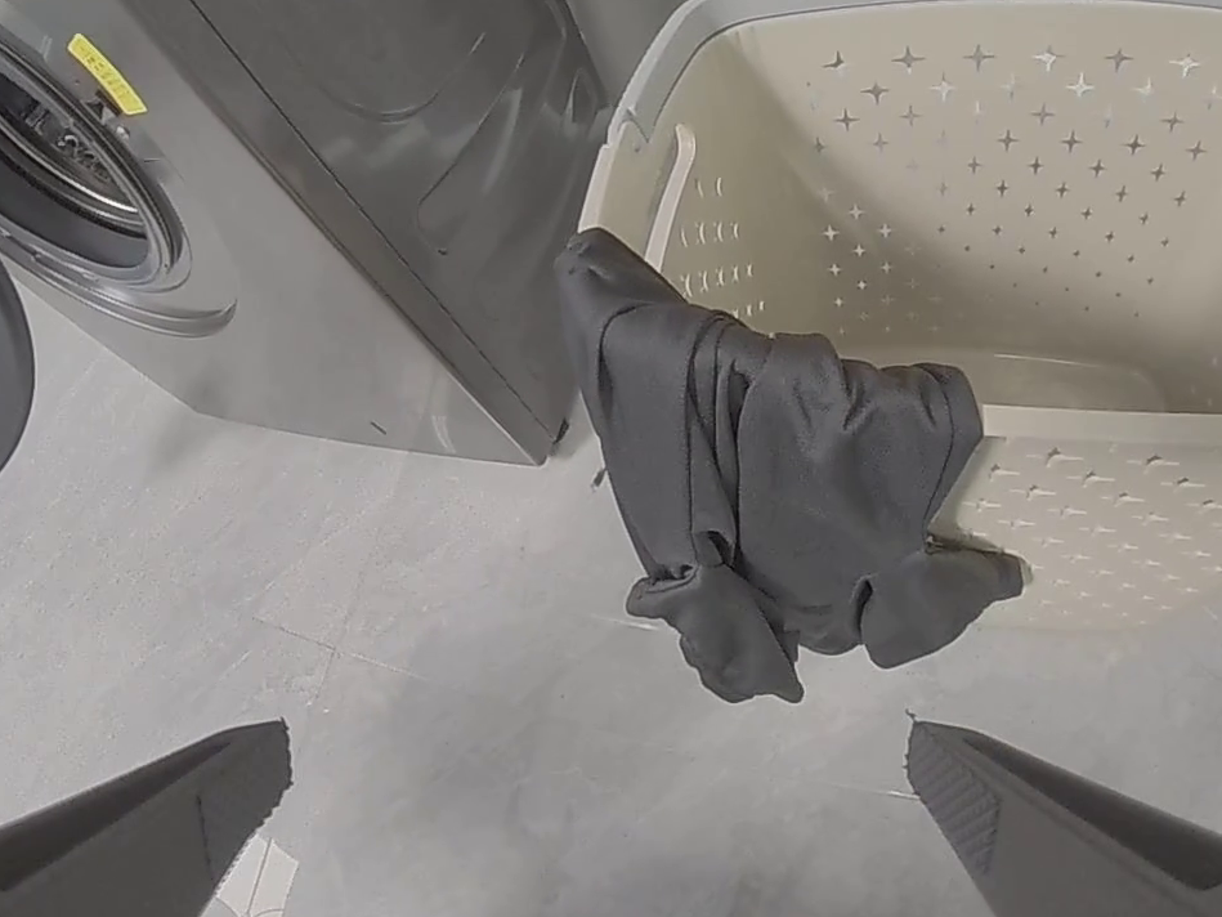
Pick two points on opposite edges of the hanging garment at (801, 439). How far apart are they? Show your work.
Real size ≈ 14.1 cm
Edges: (609, 484), (976, 400)
Size in pixels = √((976 − 609)² + (484 − 400)²) = 376 px
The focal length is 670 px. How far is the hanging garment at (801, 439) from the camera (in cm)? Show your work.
Distance from the camera = focal length × real size / size in pixels = 670 × 14.1 / 376 = 25.1 cm
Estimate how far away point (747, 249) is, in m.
0.443
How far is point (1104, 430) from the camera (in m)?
0.191
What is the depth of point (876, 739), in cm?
42.0
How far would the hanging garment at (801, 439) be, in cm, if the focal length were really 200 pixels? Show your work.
Distance from the camera = focal length × real size / size in pixels = 200 × 14.1 / 376 = 7.5 cm
